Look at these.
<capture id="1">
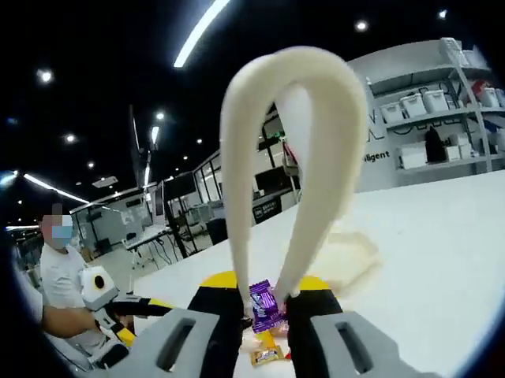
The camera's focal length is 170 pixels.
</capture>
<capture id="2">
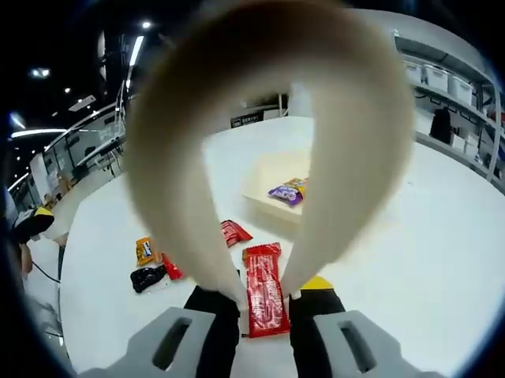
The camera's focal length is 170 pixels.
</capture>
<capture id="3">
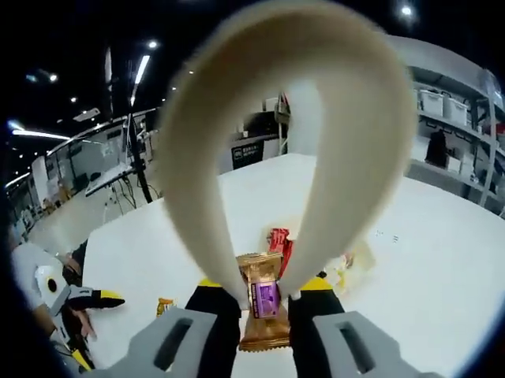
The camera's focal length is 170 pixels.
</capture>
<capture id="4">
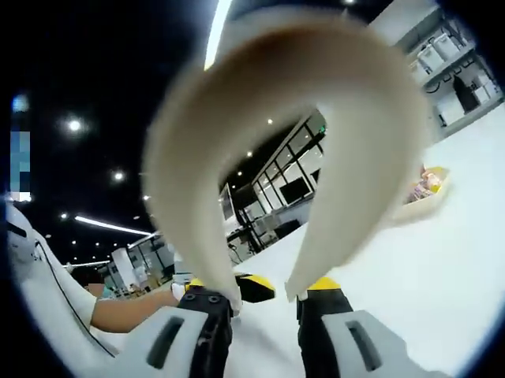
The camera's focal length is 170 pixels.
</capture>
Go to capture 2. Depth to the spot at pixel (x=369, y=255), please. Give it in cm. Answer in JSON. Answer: {"result_cm": 14.3}
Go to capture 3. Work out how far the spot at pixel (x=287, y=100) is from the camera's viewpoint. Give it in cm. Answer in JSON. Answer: {"result_cm": 232.6}
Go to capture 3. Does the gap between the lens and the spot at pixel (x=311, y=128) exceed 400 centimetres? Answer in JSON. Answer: {"result": false}
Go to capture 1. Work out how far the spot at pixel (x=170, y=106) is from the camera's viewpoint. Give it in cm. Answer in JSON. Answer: {"result_cm": 248.8}
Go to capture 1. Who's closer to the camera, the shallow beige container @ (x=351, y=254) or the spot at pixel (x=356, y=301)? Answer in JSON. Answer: {"result": "spot at pixel (x=356, y=301)"}
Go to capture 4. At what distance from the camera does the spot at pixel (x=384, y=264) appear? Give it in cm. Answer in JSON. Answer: {"result_cm": 17.5}
